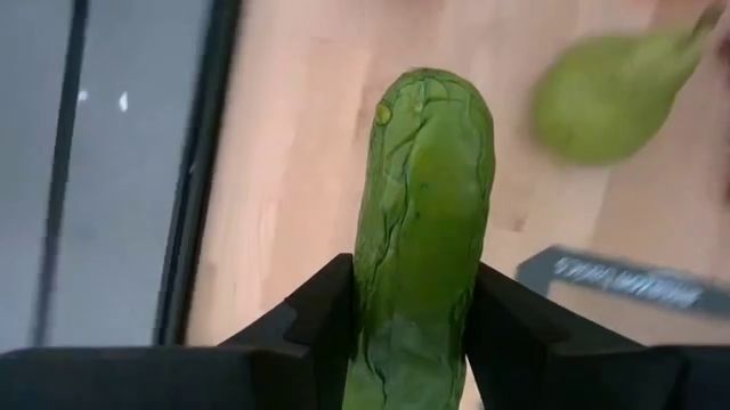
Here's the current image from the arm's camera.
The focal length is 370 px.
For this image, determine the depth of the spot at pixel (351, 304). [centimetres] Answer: 9.2 cm.
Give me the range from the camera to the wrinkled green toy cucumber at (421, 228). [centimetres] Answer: It's about 7.8 cm away.
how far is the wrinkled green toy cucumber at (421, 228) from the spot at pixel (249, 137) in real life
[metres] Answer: It's about 0.258 m.
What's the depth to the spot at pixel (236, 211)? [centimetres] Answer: 31.0 cm from the camera.
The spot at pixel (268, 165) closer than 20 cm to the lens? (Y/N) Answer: N
